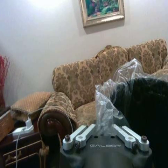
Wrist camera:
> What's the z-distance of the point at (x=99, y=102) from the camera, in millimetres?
245 millimetres
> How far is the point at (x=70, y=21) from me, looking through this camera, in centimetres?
202.9 centimetres
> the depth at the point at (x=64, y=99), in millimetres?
1590 millimetres
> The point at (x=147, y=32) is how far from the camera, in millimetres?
2206 millimetres
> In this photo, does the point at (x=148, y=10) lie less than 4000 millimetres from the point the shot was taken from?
yep
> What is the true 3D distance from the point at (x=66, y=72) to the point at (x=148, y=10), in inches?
74.3 inches
